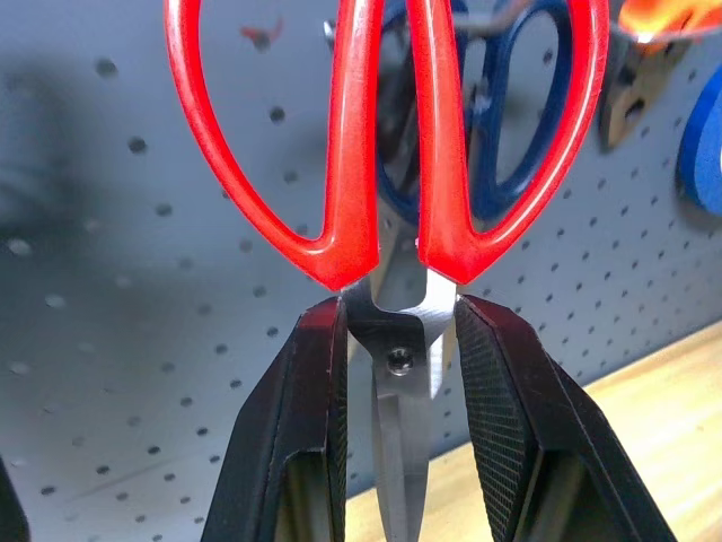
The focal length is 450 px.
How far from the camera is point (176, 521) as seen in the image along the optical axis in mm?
290

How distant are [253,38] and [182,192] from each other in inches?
2.52

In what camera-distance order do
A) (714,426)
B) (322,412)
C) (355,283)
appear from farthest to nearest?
1. (714,426)
2. (355,283)
3. (322,412)

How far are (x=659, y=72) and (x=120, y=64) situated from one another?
0.757ft

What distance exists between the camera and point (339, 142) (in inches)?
3.28

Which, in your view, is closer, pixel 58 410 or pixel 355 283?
pixel 355 283

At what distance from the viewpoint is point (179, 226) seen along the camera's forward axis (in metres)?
0.183

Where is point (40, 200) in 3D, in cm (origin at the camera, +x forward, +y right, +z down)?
(16.0, -11.6, -2.7)

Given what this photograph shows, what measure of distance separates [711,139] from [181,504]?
0.384 m

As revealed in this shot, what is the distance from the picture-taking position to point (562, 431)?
0.062 metres

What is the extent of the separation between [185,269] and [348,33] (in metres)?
0.143

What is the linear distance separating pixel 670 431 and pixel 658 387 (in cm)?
3.9

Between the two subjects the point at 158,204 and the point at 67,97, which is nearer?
the point at 67,97

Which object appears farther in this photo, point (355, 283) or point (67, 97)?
point (67, 97)

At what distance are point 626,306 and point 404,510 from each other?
28.5 centimetres

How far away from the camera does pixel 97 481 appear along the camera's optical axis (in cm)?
24.9

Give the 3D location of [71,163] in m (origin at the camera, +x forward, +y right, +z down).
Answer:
(0.158, -0.103, -0.040)

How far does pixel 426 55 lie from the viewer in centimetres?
7.9

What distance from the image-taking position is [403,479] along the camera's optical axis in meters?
0.112

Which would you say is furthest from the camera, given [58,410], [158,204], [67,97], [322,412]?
[58,410]

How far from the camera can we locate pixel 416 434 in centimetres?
10.9

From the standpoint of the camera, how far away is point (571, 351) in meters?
0.327

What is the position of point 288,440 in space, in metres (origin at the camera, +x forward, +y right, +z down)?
(0.062, -0.010, 0.023)
